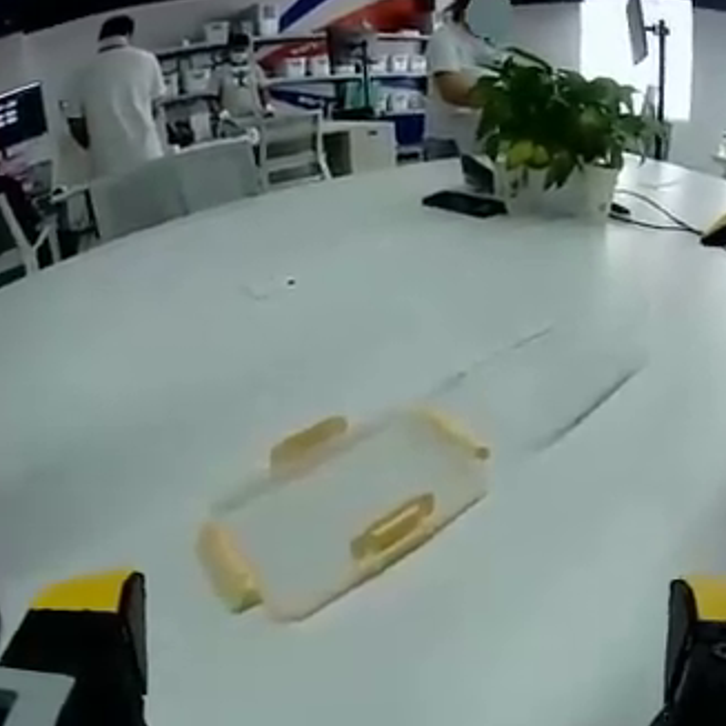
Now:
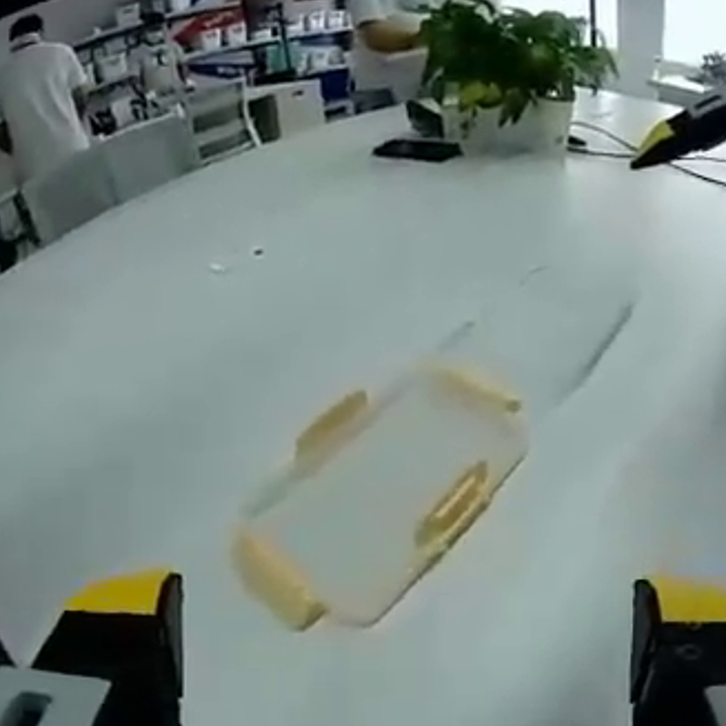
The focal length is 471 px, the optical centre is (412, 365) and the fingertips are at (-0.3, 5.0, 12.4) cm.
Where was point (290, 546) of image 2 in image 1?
[248, 540]
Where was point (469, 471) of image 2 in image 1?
[413, 501]
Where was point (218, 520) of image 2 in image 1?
[190, 509]
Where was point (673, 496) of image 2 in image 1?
[623, 555]
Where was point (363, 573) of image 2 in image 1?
[302, 575]
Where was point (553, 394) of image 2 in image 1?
[526, 446]
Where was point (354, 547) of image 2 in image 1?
[302, 551]
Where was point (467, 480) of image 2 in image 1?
[409, 508]
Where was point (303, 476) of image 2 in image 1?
[274, 483]
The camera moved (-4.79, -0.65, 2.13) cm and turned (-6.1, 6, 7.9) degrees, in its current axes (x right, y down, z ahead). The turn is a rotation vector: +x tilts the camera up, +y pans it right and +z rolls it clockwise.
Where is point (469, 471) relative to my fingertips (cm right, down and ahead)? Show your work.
In image 1: (413, 501)
Lens distortion: small
Corrected for the turn = (413, 501) rotated by (6.1, -6, -7.9) degrees = (379, 451)
Shift in x = 379 - 469 = -90 px
Pixels from centre = 379 - 412 = -33 px
Depth = (focal length · move right - pixels from centre · move ahead) / shift = (471 · (-4.79) - (-33) · 2.13) / (-90) = (-2256.09 - (-70.29)) / (-90) = -2185.8 / (-90) = 24.3 cm
Right of the camera = (x - centre x) · depth / focal length = (469 - 412) · 24.3 / 471 = 2.9 cm
Down from the camera = (y - centre y) · depth / focal length = (471 - 365) · 24.3 / 471 = 5.5 cm
From the fingertips = (right, down, depth) - fingertips = (2.9, 5.5, 24.3) - (-0.3, 5.0, 12.4) = (3.2, 0.5, 11.9) cm
Between the fingers? no
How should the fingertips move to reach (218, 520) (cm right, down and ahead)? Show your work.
In image 1: (190, 509)
Lens distortion: too large to triangulate
Depth ≈ 26.8 cm
Right of the camera ≈ -12.2 cm
Down from the camera ≈ 9.8 cm
From the fingertips = (right, down, depth) - fingertips = (-12.2, 9.8, 26.8) - (-0.3, 5.0, 12.4) = (-11.9, 4.8, 14.4) cm
Between the fingers? no
